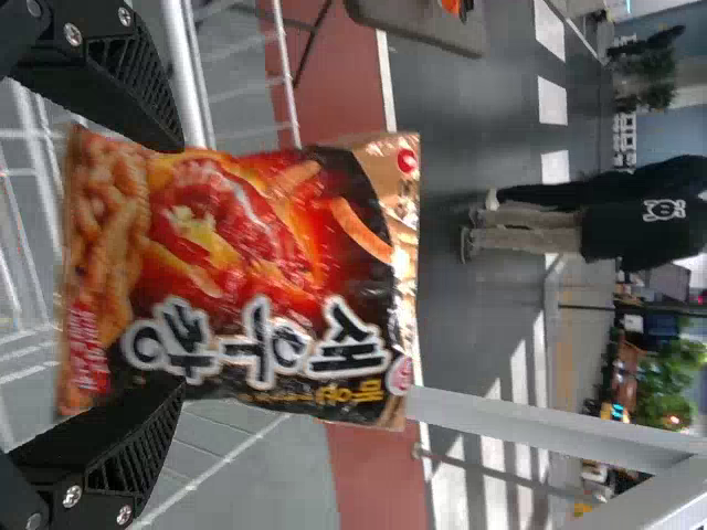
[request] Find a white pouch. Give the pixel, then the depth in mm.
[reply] No white pouch in view, so I can't say.
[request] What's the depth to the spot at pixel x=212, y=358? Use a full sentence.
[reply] The distance from the camera to the spot at pixel x=212, y=358 is 215 millimeters.
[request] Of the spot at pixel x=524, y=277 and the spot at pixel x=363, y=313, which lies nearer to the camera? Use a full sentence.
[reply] Between the spot at pixel x=363, y=313 and the spot at pixel x=524, y=277, the nearer to the camera turns out to be the spot at pixel x=363, y=313.
